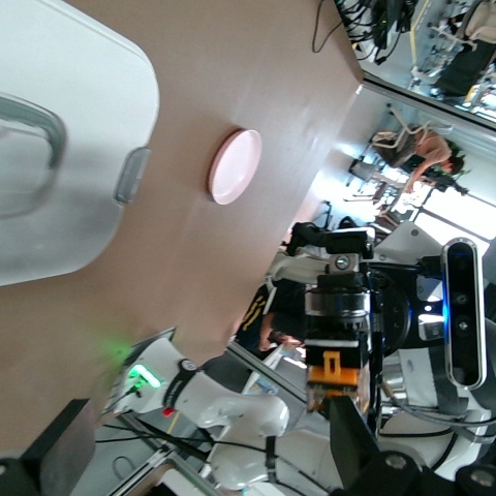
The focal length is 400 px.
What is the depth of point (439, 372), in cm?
32.5
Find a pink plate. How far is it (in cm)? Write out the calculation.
Pixel: (235, 164)
Edge pixels: (216, 202), (252, 130)
Apparent size = sqrt((252 - 216)^2 + (202 - 130)^2) = 80 px
Actual size: about 17.9 cm
Depth = focal length * actual size / apparent size = 400 * 17.9 / 80 = 89.5 cm
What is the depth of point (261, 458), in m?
0.828
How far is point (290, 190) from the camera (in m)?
1.359
